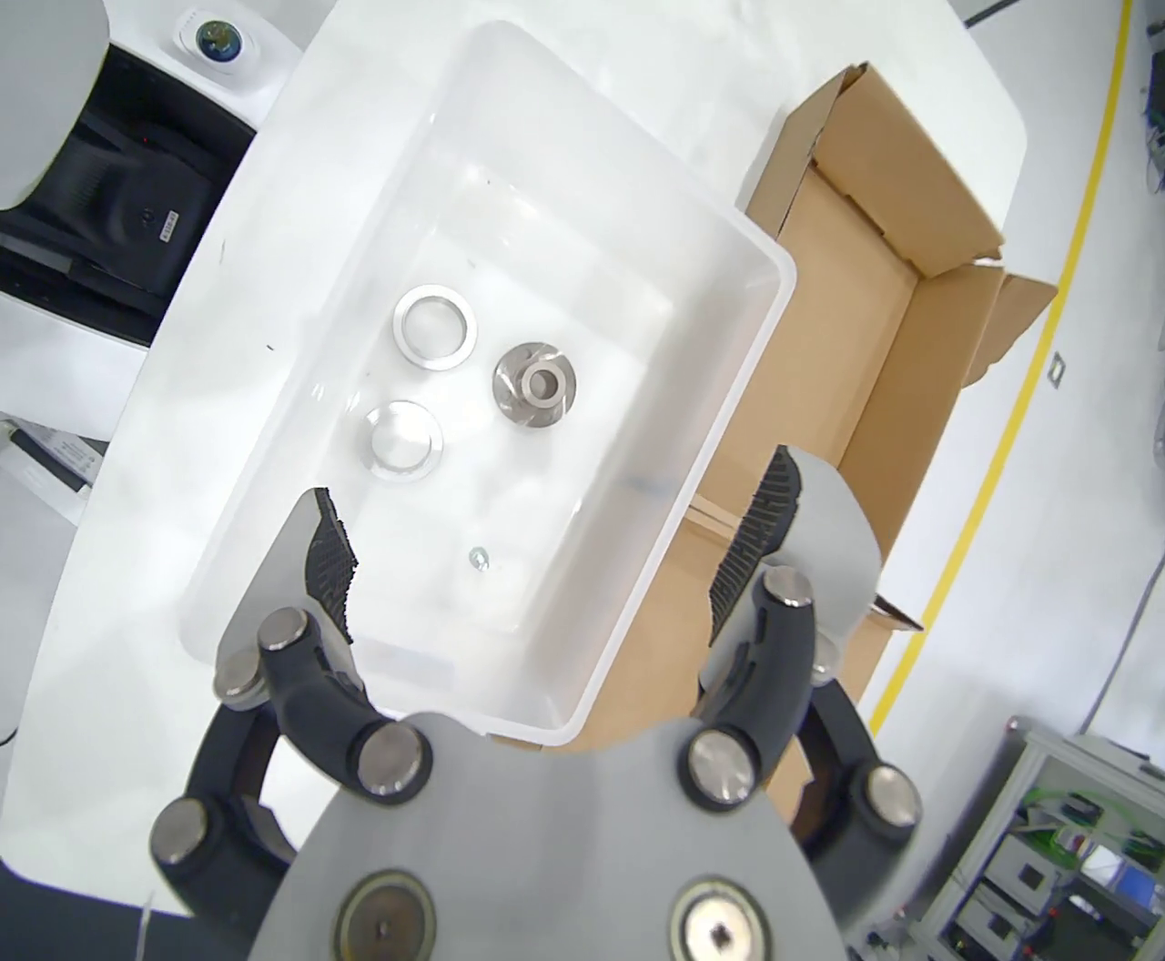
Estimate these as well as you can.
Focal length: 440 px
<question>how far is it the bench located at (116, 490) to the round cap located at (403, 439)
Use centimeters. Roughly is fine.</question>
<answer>Straight line: 15 centimeters.</answer>
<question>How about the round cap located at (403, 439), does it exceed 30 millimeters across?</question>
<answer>Yes.</answer>
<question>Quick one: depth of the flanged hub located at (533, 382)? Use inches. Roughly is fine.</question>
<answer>About 11 inches from the camera.</answer>
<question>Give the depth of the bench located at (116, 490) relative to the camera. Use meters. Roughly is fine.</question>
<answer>Depth: 0.23 meters.</answer>
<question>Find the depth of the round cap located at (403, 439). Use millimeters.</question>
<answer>The round cap located at (403, 439) sits about 274 millimeters away.</answer>
